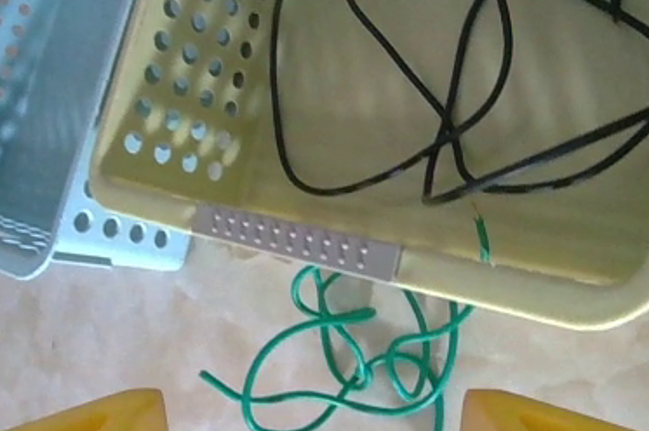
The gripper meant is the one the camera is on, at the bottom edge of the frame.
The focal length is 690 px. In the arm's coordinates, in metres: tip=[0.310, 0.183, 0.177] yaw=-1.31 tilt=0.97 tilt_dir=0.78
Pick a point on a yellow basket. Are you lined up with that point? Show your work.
Yellow basket: pixel (188, 159)
Going straight down, the gripper lands at: (608, 415)
Offset right in the image ≈ -0.151 m
Offset up in the image ≈ 0.108 m
Image right, in the arm's axes = (cos(yaw), sin(yaw)) = (cos(-1.31), sin(-1.31)) = (0.258, -0.966)
Image up, in the arm's axes = (-sin(yaw), cos(yaw)) = (0.966, 0.258)
Move = offset right × image right + offset up × image up = -0.151 × (0.258, -0.966) + 0.108 × (0.966, 0.258) = (0.065, 0.174) m
New position = tip + move = (0.310, 0.183) + (0.065, 0.174) = (0.375, 0.357) m
Length of the move = √(0.065² + 0.174²) = 0.186 m
Lined up (within 0.02 m)? 0.186 ≥ 0.02, so no
